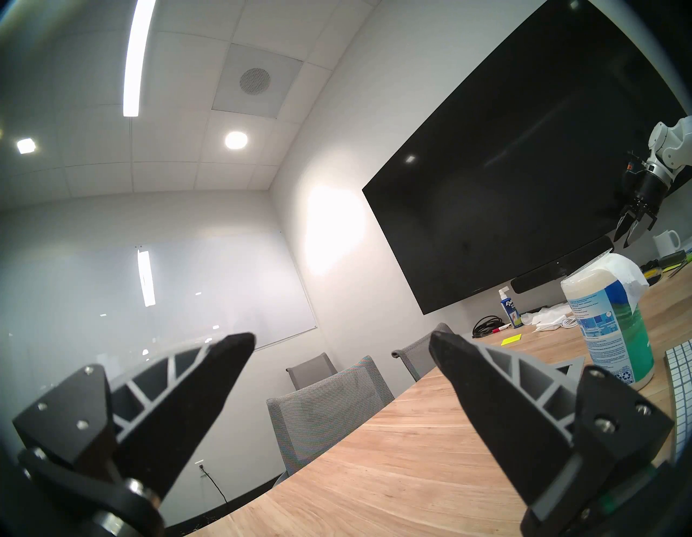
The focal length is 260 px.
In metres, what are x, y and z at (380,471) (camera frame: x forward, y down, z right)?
(0.487, 0.417, 0.074)

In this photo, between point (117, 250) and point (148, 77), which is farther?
point (117, 250)

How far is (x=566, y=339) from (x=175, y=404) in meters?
0.969

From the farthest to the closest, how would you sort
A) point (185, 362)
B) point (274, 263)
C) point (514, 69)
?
point (274, 263)
point (514, 69)
point (185, 362)

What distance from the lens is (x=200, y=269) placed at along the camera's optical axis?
2.450 metres

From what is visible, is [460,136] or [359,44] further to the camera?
[359,44]

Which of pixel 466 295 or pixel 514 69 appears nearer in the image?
pixel 514 69

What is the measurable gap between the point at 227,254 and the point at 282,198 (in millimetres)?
893

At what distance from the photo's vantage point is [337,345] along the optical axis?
2620mm

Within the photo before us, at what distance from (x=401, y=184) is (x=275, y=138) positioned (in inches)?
64.15

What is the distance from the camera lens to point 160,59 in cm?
141.0

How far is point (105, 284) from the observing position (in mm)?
1932

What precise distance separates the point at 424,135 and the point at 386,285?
1048 mm

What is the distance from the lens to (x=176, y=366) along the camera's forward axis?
71 millimetres

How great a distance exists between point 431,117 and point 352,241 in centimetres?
110.8

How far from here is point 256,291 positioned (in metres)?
2.654

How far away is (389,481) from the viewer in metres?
0.438

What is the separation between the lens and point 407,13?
4.655 feet

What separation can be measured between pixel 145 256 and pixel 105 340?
81.5 cm

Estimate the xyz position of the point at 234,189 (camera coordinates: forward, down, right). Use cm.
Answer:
(302.1, -91.0, -129.9)

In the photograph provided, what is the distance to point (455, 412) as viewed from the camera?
61.2 cm

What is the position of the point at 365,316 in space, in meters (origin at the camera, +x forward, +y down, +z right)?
(2.220, 0.422, 0.188)

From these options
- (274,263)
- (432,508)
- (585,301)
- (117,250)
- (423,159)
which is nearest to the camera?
(432,508)
